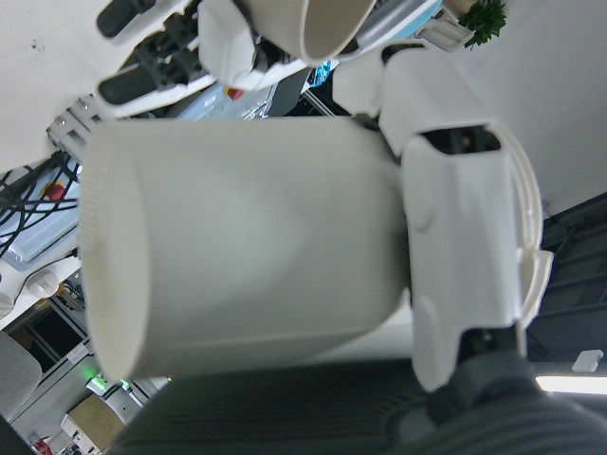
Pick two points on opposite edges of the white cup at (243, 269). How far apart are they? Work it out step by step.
Real size ≈ 5.6 cm
Edges: (239, 121), (247, 369)
Apparent size = √((247 − 239)² + (369 − 121)²) = 248 px
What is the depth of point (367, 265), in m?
0.095
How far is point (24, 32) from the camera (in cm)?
36.8
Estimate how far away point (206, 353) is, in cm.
9.3
